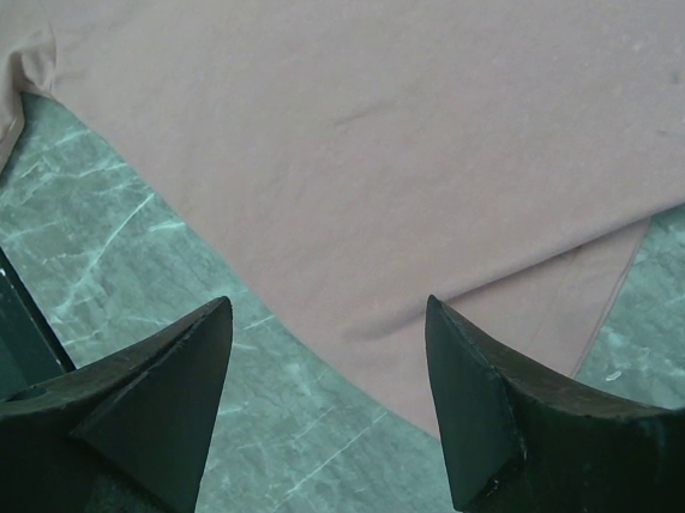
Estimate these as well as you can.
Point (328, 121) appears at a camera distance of 0.291 m.
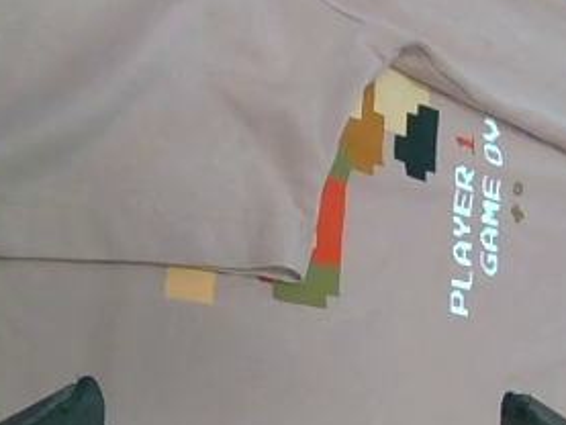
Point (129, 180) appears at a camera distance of 0.316 m.
